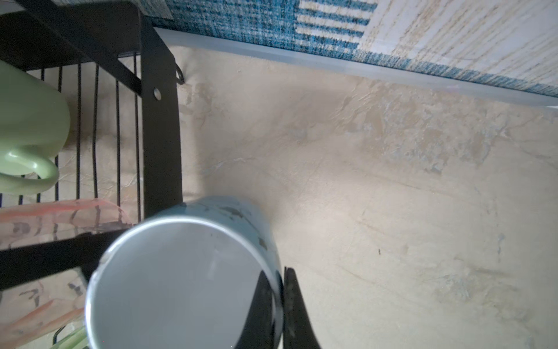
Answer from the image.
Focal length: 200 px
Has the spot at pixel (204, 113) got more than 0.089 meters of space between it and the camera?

yes

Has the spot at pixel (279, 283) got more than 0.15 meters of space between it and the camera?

no

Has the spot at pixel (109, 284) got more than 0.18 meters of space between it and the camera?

no

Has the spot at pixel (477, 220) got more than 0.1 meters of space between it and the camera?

yes

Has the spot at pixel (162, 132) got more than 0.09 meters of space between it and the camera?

yes

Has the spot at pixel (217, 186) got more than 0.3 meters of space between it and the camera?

no

